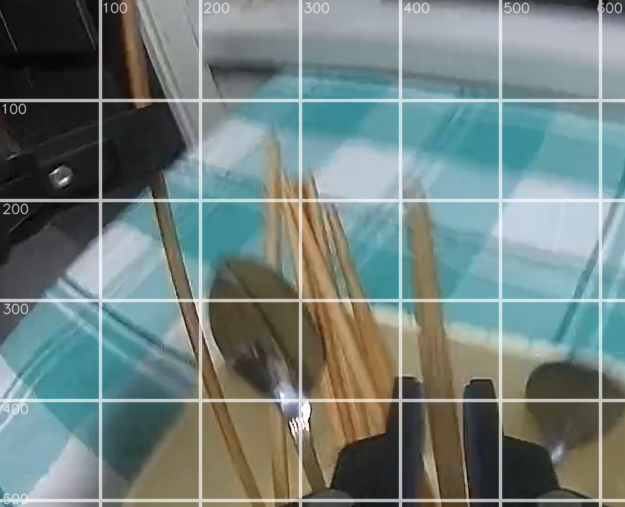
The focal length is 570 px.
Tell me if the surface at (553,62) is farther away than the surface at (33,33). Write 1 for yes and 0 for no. 0
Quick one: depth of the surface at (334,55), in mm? I'd estimate 603 mm.
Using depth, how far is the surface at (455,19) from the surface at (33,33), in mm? Estimated: 834 mm.
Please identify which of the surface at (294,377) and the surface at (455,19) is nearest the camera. I'd say the surface at (294,377).
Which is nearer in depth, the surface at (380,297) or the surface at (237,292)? That would be the surface at (237,292).
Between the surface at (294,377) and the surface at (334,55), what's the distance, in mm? About 478 mm.
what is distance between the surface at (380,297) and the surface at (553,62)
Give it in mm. ~266 mm
